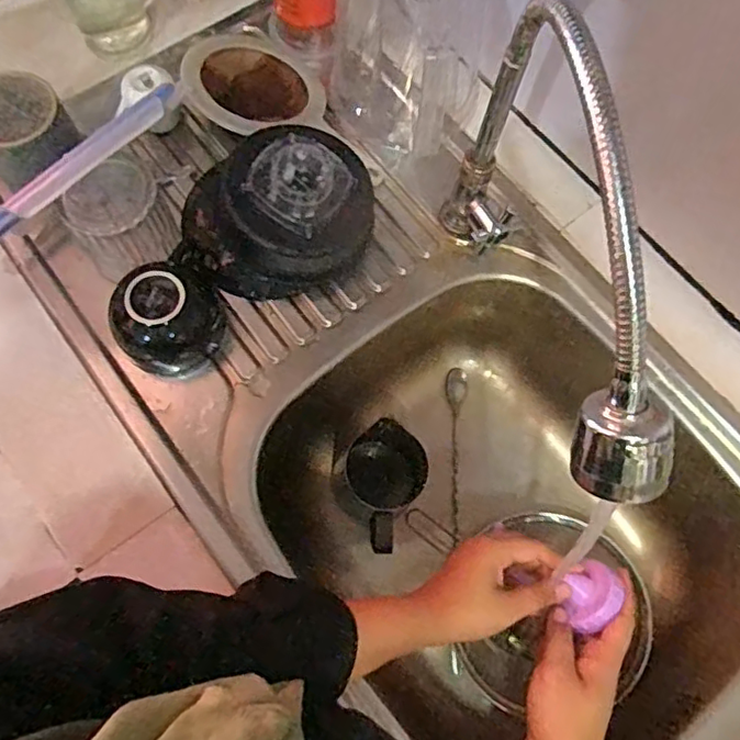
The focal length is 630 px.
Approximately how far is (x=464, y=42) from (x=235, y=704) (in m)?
0.56

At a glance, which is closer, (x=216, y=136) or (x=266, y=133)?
(x=266, y=133)

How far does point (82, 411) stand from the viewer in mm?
539

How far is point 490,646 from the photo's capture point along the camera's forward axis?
62.9cm

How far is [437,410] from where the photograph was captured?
0.71 metres

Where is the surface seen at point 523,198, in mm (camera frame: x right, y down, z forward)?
(151, -169, 624)

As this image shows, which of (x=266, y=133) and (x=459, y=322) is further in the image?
(x=459, y=322)

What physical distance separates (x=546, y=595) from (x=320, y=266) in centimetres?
33.5

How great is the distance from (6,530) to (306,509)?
0.27 metres

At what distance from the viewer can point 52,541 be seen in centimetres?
51.2

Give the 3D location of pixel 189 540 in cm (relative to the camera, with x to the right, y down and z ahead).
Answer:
(-14.4, 13.6, 50.6)

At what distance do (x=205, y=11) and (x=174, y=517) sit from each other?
0.54 meters

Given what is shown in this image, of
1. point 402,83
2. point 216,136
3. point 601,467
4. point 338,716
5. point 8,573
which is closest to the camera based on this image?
point 601,467

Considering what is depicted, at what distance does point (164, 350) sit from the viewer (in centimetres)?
54.4

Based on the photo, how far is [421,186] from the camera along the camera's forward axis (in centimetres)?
63.1

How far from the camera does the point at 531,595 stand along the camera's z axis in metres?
0.50

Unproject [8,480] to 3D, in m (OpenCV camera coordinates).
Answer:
(-0.298, 0.091, 0.523)

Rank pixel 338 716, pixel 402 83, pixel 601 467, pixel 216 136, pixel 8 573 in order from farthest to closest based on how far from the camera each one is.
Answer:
pixel 216 136 > pixel 402 83 > pixel 8 573 > pixel 338 716 > pixel 601 467

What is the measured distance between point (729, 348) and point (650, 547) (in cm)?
21.4

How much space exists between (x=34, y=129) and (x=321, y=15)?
0.971ft

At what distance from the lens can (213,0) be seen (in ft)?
2.30

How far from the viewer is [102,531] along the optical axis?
51.1cm
